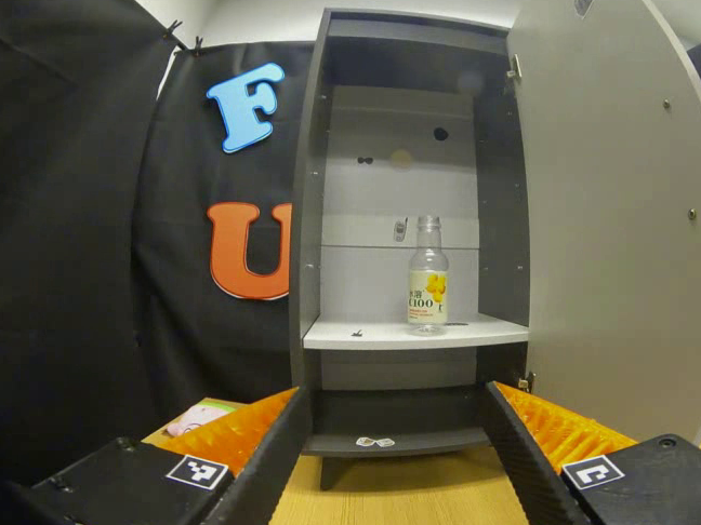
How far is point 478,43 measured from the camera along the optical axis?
0.491m

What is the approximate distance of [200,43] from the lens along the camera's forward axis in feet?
3.308

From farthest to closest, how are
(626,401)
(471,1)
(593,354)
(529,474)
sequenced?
(471,1) → (593,354) → (626,401) → (529,474)

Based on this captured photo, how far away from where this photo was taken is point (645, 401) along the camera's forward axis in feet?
0.729

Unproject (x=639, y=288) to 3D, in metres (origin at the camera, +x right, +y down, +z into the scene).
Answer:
(0.281, 0.038, 0.253)

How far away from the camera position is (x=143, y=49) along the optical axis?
0.794 metres

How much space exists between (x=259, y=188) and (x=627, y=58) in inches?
36.30

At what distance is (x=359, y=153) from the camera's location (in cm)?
74.7

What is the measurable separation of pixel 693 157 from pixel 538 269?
0.310 meters

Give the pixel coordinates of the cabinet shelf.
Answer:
(367, 334)

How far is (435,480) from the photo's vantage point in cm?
47.0

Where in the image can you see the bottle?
[427,277]

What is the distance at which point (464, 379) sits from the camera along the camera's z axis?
712 millimetres

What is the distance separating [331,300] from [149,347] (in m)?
0.655

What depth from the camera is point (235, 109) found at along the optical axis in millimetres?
985

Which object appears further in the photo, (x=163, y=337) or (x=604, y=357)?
(x=163, y=337)

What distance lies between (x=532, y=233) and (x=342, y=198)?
42.0 cm

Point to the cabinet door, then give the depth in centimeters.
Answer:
(625, 203), 27.1 centimeters

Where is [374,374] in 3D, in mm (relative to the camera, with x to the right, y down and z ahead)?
(46, 275, 713)

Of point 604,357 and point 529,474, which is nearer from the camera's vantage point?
point 529,474
